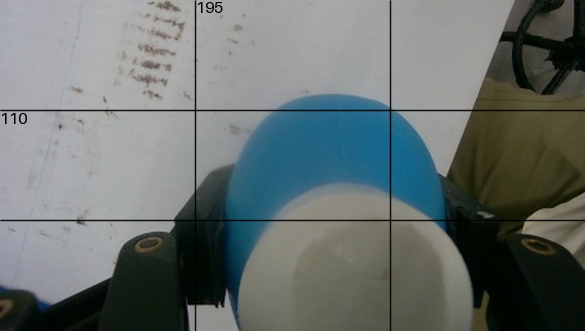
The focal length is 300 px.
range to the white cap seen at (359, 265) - 0.058 metres.
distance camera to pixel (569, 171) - 0.321 metres.
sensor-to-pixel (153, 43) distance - 0.224 metres.
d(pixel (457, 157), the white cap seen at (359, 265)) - 0.364 metres.
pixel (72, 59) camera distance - 0.227 metres.
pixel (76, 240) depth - 0.238 metres.
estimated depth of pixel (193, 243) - 0.074 metres.
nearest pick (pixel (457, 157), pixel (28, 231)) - Pixel (28, 231).
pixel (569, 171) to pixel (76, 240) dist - 0.481 metres.
